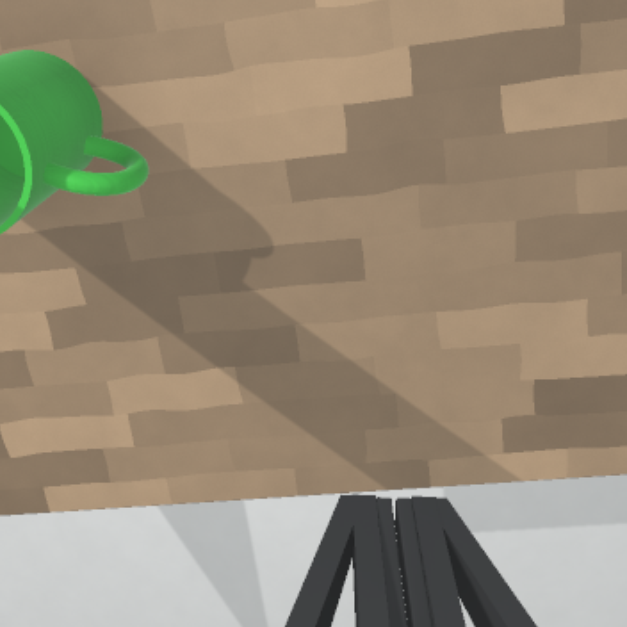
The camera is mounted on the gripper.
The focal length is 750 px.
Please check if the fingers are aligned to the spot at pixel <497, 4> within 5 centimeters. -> no
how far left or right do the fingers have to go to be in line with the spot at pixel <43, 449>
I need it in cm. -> left: 18.1 centimeters
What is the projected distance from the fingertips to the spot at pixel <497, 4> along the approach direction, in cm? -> around 29.0 centimeters
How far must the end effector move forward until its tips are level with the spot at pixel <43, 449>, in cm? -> around 30.4 centimeters
